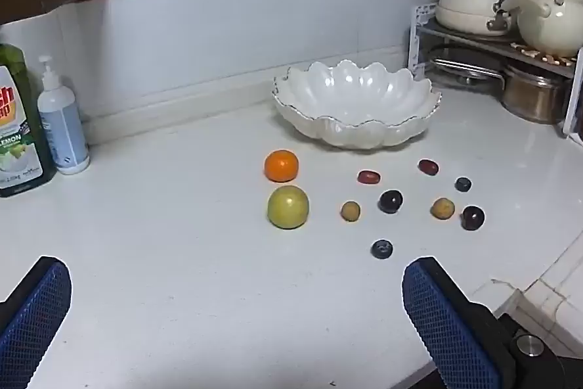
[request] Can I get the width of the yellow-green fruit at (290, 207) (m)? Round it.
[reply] approximately 0.05 meters
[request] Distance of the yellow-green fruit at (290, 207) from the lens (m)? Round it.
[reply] approximately 0.44 meters
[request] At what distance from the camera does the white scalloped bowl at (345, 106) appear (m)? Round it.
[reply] approximately 0.72 meters
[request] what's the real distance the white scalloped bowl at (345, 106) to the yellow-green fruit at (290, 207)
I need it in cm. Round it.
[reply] approximately 34 centimeters
